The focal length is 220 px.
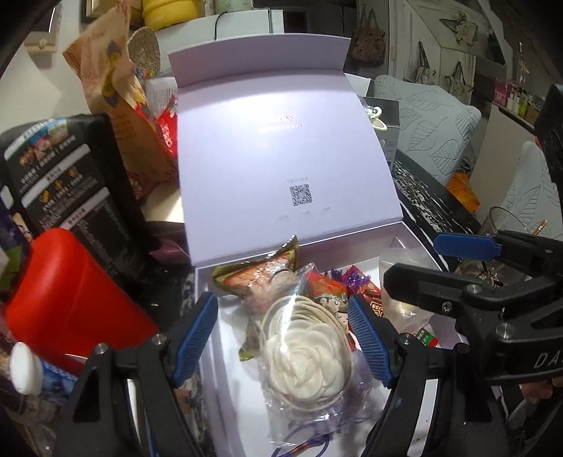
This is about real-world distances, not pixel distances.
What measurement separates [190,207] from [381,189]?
0.195 m

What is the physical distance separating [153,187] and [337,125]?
0.236 m

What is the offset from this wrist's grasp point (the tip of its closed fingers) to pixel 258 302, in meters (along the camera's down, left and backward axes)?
(0.015, 0.017, -0.030)

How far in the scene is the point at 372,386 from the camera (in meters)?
0.145

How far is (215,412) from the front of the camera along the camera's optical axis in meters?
0.109

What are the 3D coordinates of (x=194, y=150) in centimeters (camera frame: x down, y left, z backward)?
(-8.8, 8.7, -19.3)

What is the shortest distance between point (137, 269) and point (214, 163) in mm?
151

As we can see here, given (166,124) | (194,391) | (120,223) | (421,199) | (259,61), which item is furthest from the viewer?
(421,199)

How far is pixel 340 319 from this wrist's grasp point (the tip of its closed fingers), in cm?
6.2

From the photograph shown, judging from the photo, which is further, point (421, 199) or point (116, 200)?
point (421, 199)

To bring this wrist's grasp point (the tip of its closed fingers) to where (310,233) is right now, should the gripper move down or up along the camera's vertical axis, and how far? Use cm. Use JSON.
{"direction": "up", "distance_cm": 3.8}

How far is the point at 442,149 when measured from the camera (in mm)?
432

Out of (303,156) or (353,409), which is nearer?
(353,409)

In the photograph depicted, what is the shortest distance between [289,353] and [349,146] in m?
0.206

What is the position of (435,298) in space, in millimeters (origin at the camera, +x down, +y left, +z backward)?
(25, -63, -69)

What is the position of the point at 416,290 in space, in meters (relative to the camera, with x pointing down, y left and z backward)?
(0.024, -0.062, -0.082)

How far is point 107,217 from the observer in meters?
0.161

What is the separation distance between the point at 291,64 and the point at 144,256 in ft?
0.992

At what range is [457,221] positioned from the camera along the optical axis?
28.9cm

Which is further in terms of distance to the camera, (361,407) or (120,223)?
(120,223)

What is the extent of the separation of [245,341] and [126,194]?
0.187 metres

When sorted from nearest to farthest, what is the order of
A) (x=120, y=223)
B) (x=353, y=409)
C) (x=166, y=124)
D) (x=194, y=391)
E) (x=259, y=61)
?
1. (x=353, y=409)
2. (x=194, y=391)
3. (x=120, y=223)
4. (x=259, y=61)
5. (x=166, y=124)

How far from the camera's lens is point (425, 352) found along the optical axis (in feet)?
0.200

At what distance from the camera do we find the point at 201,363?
12.7cm

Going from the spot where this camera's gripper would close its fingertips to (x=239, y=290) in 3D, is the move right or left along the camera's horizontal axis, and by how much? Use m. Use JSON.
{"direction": "left", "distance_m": 0.032}

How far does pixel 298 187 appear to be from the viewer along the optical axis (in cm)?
19.9

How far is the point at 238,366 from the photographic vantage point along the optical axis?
17.0 centimetres
